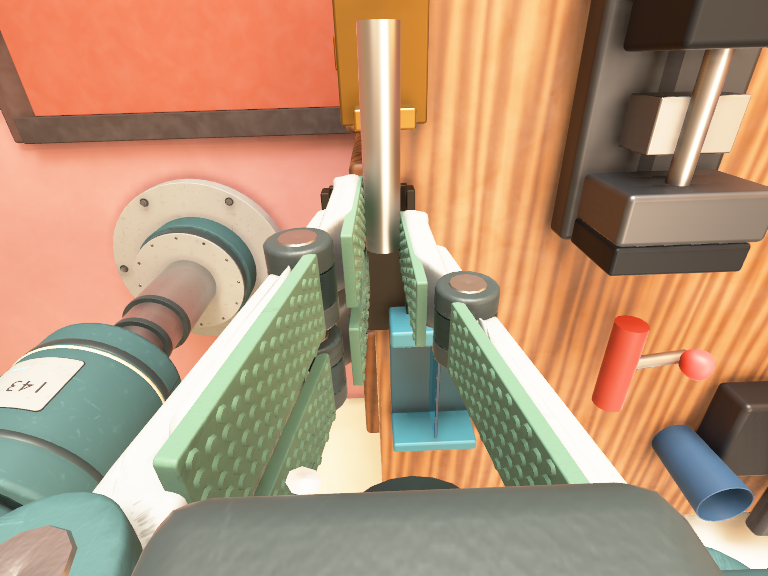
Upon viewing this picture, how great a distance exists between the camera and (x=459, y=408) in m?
0.636

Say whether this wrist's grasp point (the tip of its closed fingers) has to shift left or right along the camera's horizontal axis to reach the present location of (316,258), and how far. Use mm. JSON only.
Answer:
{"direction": "left", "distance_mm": 18}

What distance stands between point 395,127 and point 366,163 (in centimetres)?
1.8

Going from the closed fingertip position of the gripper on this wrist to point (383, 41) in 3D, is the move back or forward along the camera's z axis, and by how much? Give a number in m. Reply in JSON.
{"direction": "back", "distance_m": 0.033}

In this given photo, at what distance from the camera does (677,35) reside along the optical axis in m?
0.308

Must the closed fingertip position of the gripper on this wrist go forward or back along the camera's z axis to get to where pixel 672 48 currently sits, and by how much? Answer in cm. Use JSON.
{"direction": "forward", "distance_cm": 14.2}

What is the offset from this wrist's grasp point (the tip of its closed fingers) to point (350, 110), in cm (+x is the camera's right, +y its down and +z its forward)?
(-3.4, -16.9, 24.4)

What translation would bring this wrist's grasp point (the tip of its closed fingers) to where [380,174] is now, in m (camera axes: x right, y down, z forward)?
(-0.001, -0.033, -0.010)

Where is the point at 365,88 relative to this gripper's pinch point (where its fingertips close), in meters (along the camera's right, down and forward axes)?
(-0.007, -0.061, -0.024)

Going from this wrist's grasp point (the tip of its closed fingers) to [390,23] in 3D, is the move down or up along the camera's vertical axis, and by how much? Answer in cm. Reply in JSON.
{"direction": "up", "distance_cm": 7.8}

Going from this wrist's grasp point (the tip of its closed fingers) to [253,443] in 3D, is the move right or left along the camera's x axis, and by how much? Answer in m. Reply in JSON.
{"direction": "left", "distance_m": 0.025}

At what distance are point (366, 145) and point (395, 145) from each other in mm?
12

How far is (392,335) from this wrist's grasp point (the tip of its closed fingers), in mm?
321

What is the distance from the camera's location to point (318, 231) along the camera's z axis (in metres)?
0.121

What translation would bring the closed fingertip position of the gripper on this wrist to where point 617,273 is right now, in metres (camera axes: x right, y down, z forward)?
(0.224, -0.001, 0.217)

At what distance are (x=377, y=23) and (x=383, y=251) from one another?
0.281 feet

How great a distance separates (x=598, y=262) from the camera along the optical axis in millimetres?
412

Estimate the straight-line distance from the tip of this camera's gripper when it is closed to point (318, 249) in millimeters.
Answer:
66

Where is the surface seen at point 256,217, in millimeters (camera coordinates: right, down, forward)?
(-396, -219, 1270)

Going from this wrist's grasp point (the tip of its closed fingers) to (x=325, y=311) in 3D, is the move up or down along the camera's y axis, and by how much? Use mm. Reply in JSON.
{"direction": "down", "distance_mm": 20}
